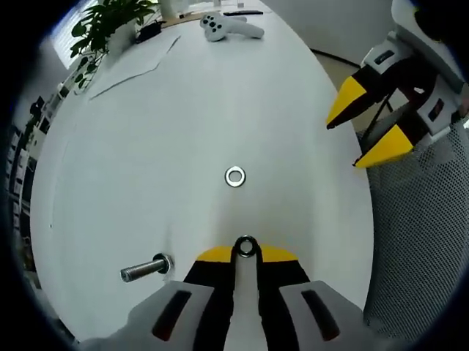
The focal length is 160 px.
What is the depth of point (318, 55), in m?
1.44
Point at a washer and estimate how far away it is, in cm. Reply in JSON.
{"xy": [235, 168], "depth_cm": 15.1}
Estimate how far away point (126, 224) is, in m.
0.13
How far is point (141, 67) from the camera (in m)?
0.23
